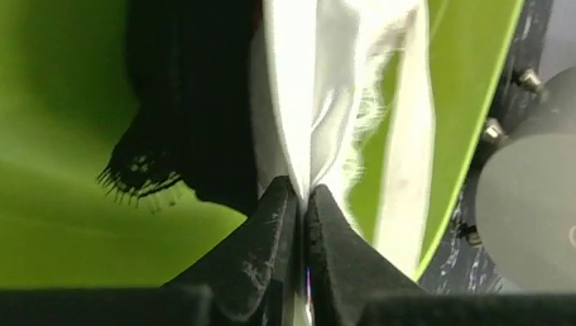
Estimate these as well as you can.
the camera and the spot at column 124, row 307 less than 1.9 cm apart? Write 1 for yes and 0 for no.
0
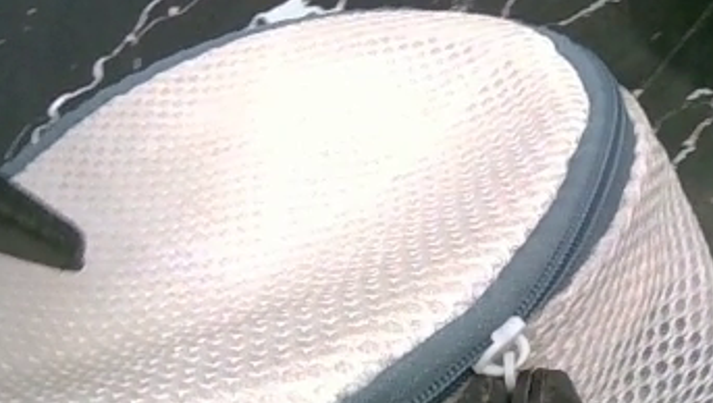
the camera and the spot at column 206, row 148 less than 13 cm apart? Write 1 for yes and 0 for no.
0
